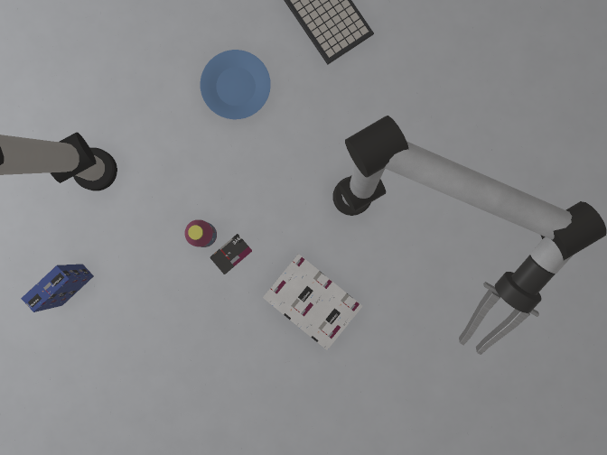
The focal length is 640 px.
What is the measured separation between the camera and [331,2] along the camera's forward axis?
1490 millimetres

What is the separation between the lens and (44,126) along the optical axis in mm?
1471

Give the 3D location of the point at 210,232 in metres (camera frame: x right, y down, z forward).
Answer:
(-0.201, 0.011, 1.360)

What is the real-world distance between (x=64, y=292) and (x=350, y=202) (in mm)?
638

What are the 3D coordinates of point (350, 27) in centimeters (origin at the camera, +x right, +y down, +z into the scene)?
(10.8, -46.6, 148.9)

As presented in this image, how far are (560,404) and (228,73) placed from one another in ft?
3.56

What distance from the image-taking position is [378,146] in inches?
37.28

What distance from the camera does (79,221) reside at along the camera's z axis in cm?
146.5

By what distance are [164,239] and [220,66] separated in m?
0.42

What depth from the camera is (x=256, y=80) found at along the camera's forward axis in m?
1.49

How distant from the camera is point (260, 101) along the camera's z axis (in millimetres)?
1476

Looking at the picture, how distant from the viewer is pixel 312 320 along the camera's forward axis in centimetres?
145.6

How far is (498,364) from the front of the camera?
4.874ft

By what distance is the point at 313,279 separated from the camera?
146.0cm

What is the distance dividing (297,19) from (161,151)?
17.48 inches

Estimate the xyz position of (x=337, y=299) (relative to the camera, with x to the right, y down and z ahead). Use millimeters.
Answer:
(77, 164, 1460)
